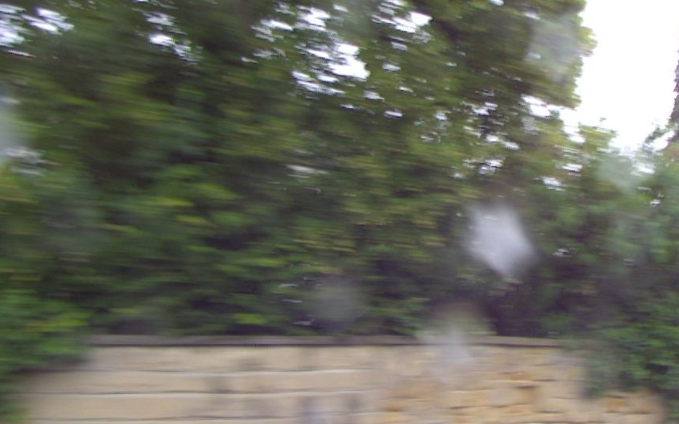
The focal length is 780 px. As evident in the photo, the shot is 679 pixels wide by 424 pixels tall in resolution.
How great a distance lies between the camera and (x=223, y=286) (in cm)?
654

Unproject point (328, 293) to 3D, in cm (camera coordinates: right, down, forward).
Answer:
(-9, 67, 668)

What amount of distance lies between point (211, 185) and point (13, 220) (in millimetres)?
1364

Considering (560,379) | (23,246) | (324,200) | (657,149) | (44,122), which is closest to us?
(23,246)

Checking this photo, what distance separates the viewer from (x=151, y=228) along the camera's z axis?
6137 millimetres

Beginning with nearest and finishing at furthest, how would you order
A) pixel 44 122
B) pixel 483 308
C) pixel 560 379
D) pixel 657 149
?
1. pixel 44 122
2. pixel 560 379
3. pixel 483 308
4. pixel 657 149

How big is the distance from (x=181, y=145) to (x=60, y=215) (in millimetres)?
1033

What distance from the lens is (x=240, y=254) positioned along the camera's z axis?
258 inches

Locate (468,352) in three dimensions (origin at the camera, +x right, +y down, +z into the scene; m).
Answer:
(1.24, 1.29, 7.39)

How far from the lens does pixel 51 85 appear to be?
19.4ft

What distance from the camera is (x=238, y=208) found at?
6915mm

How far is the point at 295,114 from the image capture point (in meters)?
6.90

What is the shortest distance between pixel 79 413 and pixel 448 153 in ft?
12.3

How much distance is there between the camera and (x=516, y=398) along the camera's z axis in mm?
7567

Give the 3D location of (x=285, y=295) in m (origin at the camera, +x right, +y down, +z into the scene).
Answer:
(-0.46, 0.69, 6.79)

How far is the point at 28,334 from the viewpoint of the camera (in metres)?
5.88

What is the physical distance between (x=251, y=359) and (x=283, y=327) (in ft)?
1.45

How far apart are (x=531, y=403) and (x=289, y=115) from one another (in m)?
3.60

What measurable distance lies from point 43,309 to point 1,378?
1.80ft

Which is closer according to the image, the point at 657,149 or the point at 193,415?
the point at 193,415

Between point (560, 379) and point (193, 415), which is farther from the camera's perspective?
point (560, 379)

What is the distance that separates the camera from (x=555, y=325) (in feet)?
25.1

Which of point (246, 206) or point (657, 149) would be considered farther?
point (657, 149)
